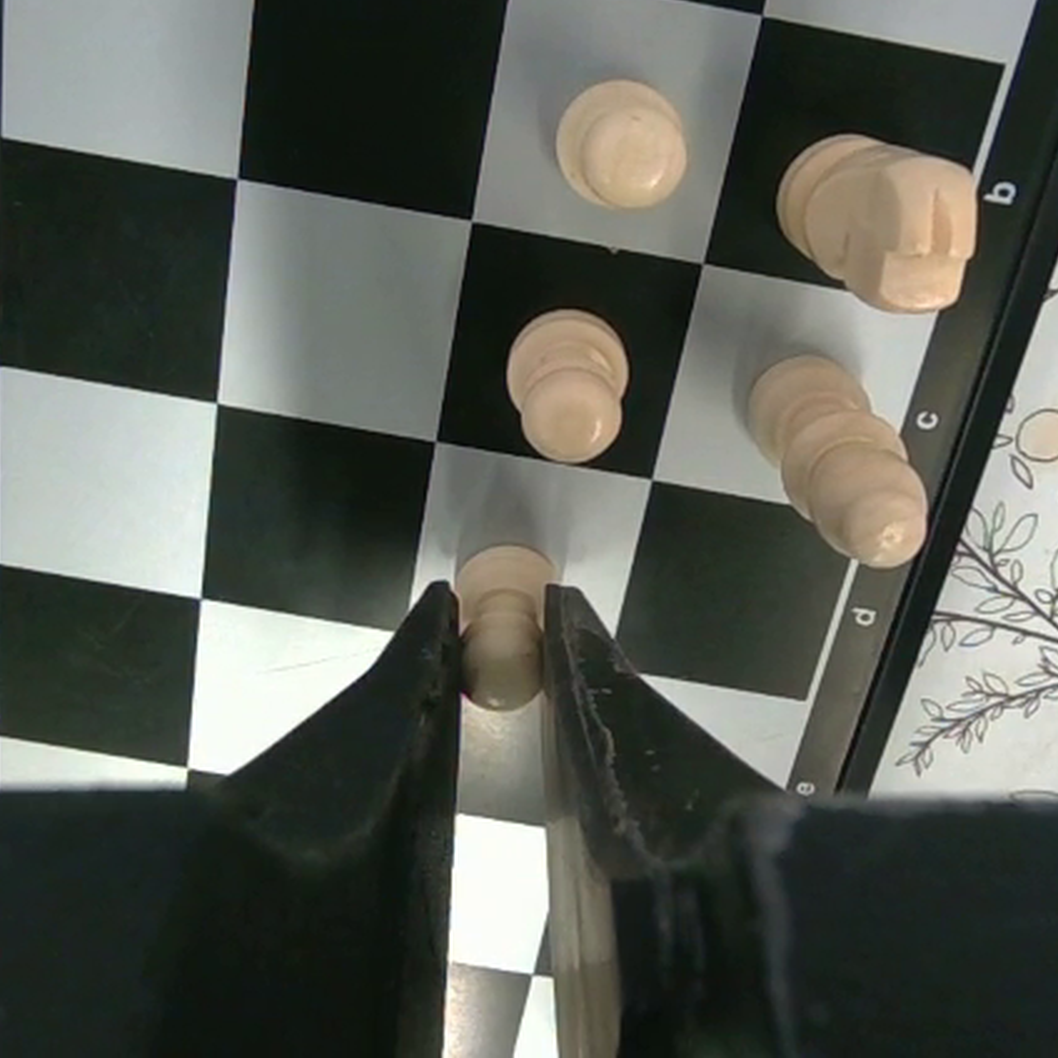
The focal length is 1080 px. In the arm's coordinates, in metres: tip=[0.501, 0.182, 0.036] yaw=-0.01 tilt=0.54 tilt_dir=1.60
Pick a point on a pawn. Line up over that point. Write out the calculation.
Pawn: at (505, 580)
Going straight down, the gripper lands at: (506, 604)
Error right in the picture ≈ 0.000 m
Error up in the picture ≈ 0.002 m
Picture right, in the arm's axes = (cos(yaw), sin(yaw)) = (cos(-0.01), sin(-0.01)) = (1.000, -0.010)
Picture up, in the arm's axes = (-sin(yaw), cos(yaw)) = (0.010, 1.000)
Move = error right × picture right + error up × picture up = 0.000 × (1.000, -0.010) + 0.002 × (0.010, 1.000) = (0.000, 0.002) m
Target = tip + move = (0.501, 0.182) + (0.000, 0.002) = (0.501, 0.184) m
Distance to move = √(0.000² + 0.002²) = 0.002 m
Lined up before moving (within 0.02 m)? 0.002 < 0.02, so yes
